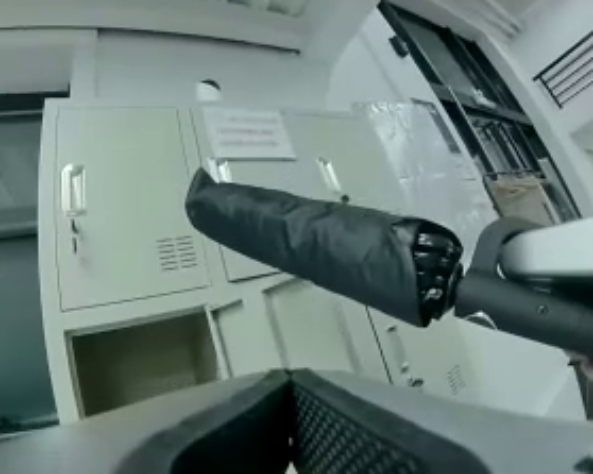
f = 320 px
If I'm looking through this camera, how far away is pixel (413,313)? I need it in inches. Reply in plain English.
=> The depth is 6.8 inches.
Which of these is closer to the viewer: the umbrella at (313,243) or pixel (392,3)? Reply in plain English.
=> The umbrella at (313,243), I think.
